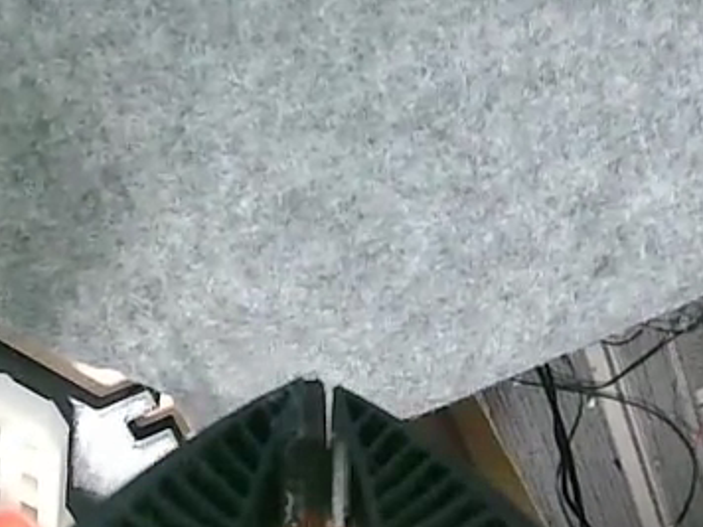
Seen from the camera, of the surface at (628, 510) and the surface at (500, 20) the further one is the surface at (628, 510).
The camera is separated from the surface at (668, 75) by 23.2 cm.
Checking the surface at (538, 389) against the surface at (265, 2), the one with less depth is the surface at (265, 2).
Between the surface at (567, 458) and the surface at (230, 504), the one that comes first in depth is the surface at (230, 504).
